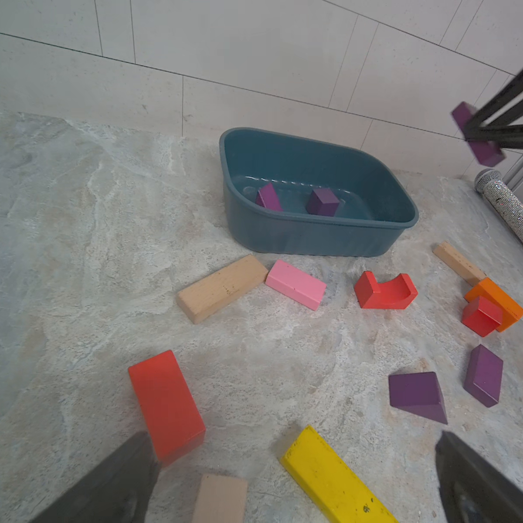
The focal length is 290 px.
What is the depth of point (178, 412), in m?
0.194
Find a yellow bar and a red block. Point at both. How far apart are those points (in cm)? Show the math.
Yellow bar: at (344, 498), depth ≈ 19.9 cm
Red block: at (166, 402), depth ≈ 19.6 cm
Difference in the image plane ≈ 13.5 cm
Depth difference = 19.9 − 19.6 = 0.3 cm
Total distance = √(difference in the image plane² + depth difference²) = √(13.5² + 0.3²) = 13.5 cm
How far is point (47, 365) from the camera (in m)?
0.207
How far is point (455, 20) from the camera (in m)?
0.469
